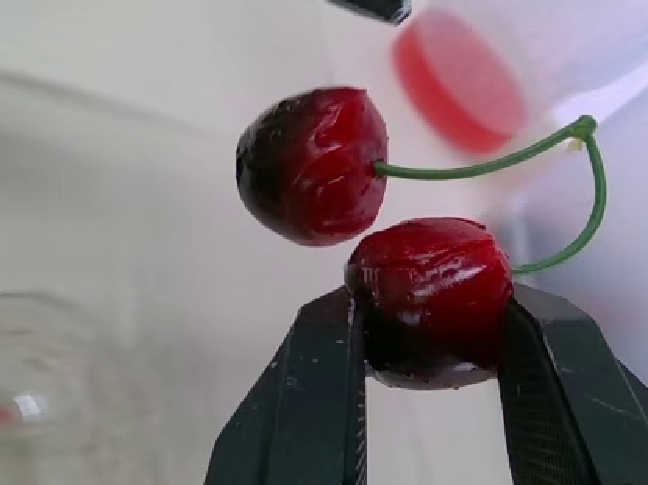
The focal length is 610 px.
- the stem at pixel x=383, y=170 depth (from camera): 11 centimetres.
